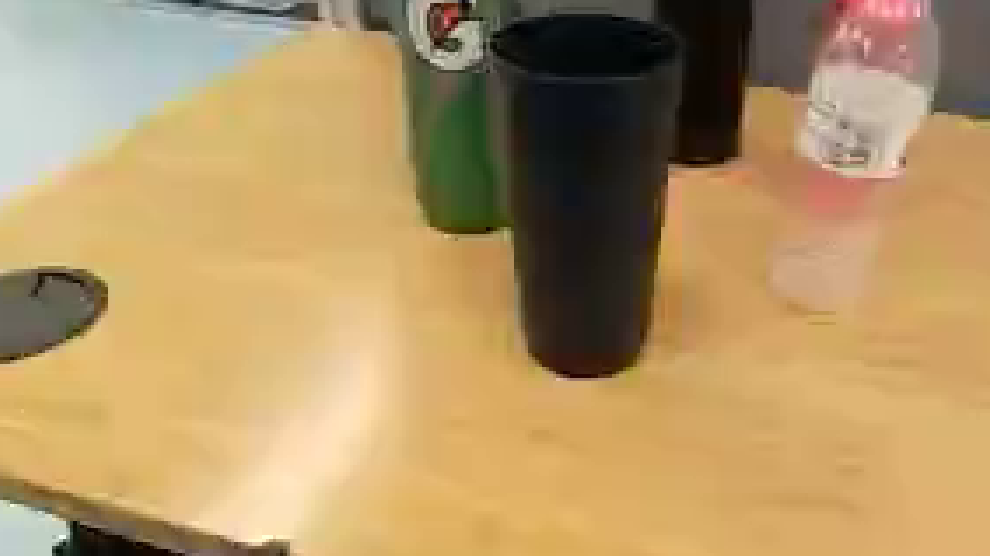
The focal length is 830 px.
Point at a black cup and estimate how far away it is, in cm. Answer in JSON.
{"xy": [578, 82], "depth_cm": 33.9}
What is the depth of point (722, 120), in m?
0.630
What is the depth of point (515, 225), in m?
0.410
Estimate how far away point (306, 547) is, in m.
0.364
